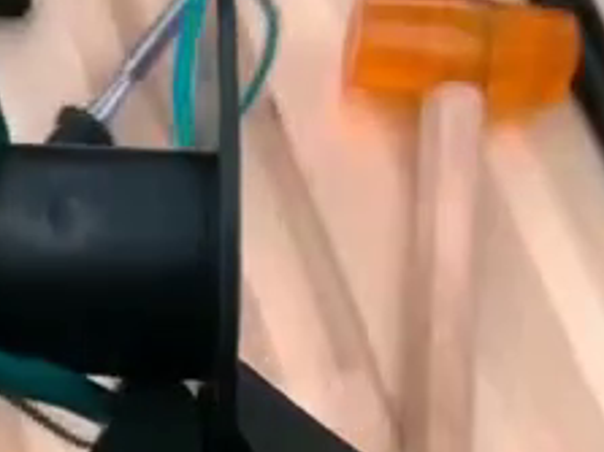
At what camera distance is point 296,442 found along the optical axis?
0.267 feet

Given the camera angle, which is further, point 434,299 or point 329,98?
point 329,98

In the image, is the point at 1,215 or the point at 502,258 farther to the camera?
the point at 502,258

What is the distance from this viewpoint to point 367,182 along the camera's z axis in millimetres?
452

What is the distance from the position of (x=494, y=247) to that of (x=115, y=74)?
8.13 inches

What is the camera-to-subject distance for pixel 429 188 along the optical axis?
42.4cm

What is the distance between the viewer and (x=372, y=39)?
42.9cm

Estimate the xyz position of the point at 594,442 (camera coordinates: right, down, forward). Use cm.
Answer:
(12.7, 9.8, 42.7)

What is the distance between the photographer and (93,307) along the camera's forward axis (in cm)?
10.4

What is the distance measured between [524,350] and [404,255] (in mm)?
69

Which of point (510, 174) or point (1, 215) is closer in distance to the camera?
point (1, 215)

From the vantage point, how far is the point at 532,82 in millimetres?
438

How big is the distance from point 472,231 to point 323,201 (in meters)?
0.07

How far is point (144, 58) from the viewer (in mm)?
442

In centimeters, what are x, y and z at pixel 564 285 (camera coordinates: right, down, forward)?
(11.9, 2.9, 44.8)

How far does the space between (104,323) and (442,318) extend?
31.3 cm

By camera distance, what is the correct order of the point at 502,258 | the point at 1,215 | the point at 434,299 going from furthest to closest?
the point at 502,258 > the point at 434,299 > the point at 1,215

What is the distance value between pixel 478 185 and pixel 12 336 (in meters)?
0.34

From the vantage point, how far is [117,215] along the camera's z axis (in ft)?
0.35

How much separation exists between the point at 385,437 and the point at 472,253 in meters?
0.09

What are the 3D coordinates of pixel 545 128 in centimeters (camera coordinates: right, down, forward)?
(11.6, -4.8, 47.1)

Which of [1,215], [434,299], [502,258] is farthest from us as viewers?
[502,258]

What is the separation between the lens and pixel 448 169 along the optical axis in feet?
1.38
